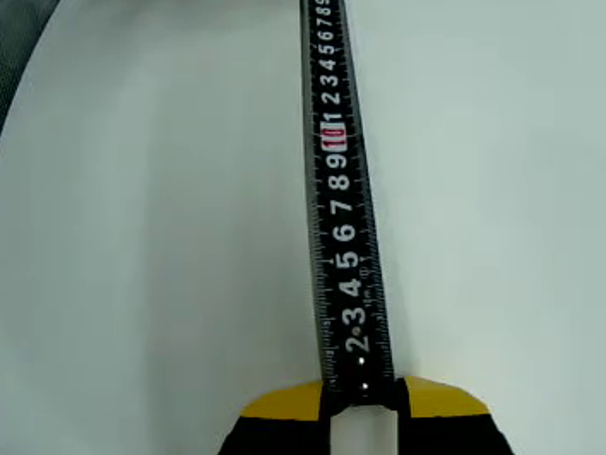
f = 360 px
In camera coordinates, the blade at (338, 180) has a depth of 13.1 cm.
In this image, the depth of the spot at pixel (505, 211) is roughly 12.8 cm.
The nearer to the camera, of the spot at pixel (269, 17) and the spot at pixel (368, 433), is the spot at pixel (368, 433).
The vector from the spot at pixel (416, 247) to the blade at (338, 180) has a length of 3.9 cm.
